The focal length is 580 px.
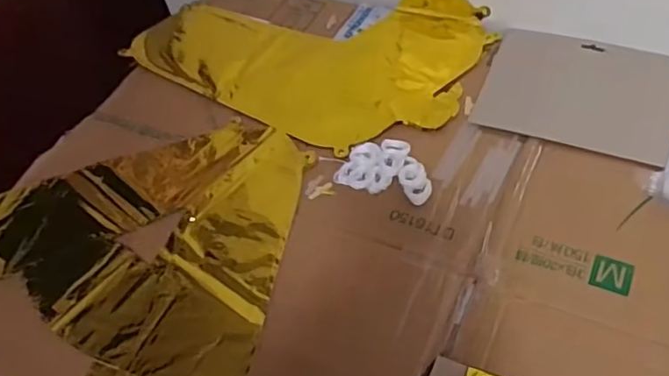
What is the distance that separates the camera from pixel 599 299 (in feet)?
1.585

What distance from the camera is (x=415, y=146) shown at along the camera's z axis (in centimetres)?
60.5

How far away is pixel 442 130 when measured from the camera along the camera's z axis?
61.9 centimetres

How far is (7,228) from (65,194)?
6.8cm

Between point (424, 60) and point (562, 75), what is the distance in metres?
0.161

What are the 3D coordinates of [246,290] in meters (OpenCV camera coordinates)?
(-0.080, 0.094, 0.525)

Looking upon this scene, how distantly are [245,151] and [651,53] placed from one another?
471mm

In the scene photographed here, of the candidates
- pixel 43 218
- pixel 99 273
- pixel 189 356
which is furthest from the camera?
pixel 43 218

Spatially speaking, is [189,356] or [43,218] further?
[43,218]

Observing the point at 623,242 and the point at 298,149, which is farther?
the point at 298,149

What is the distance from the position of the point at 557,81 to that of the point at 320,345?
0.405 m

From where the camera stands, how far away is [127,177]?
2.099 feet

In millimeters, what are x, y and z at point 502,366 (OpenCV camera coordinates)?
(137, 146, 455)

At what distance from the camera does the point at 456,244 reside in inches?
20.96

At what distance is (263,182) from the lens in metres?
0.599

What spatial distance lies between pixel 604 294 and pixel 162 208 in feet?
1.398

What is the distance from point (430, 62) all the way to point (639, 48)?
0.783ft

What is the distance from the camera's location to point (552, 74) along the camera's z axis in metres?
0.664

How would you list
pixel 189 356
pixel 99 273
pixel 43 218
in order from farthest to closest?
pixel 43 218 → pixel 99 273 → pixel 189 356

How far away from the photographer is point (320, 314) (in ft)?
1.632

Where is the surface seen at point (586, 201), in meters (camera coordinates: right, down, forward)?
(0.239, 0.014, 0.546)

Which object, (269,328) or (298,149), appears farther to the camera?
(298,149)

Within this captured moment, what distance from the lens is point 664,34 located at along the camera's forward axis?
2.192 feet
